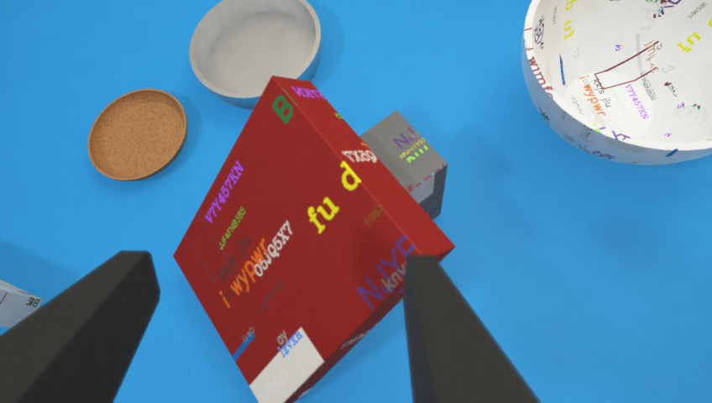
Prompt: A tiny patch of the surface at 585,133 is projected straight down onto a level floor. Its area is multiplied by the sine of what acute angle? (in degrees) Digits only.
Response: 5

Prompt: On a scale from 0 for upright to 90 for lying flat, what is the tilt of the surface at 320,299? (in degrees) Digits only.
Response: 51

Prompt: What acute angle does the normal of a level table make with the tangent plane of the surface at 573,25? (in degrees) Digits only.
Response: 33

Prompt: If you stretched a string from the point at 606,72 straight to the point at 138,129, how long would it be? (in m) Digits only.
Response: 0.333

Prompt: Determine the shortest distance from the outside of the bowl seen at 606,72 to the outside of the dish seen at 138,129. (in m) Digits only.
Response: 0.225

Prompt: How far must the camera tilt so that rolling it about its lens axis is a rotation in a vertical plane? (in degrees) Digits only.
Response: 68

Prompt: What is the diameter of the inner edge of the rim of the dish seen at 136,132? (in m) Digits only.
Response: 0.071

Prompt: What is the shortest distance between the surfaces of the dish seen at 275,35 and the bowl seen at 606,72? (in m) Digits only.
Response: 0.136

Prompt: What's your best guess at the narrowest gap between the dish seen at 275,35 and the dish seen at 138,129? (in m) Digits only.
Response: 0.022

